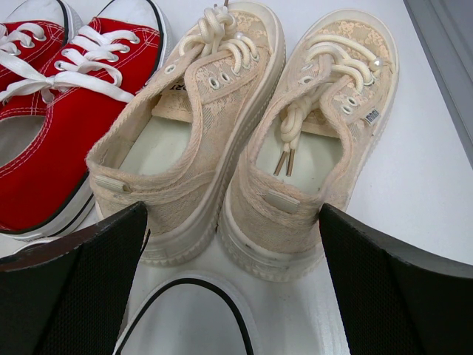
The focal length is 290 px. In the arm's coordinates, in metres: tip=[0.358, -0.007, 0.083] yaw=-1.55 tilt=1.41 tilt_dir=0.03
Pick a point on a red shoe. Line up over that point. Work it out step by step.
Red shoe: pixel (87, 83)
Where the gripper would land: (233, 227)
Gap right in the image ≈ -0.105 m
Gap up in the image ≈ 0.100 m
Image right, in the arm's axes = (cos(yaw), sin(yaw)) = (cos(-1.55), sin(-1.55)) = (0.021, -1.000)
Image up, in the arm's axes = (-sin(yaw), cos(yaw)) = (1.000, 0.021)
Move = gap right × image right + gap up × image up = -0.105 × (0.021, -1.000) + 0.100 × (1.000, 0.021) = (0.098, 0.107) m
Goal = tip + move = (0.358, -0.007) + (0.098, 0.107) = (0.456, 0.100) m
Distance to move = √(0.098² + 0.107²) = 0.145 m
Already lined up (within 0.02 m)? 0.145 ≥ 0.02, so no
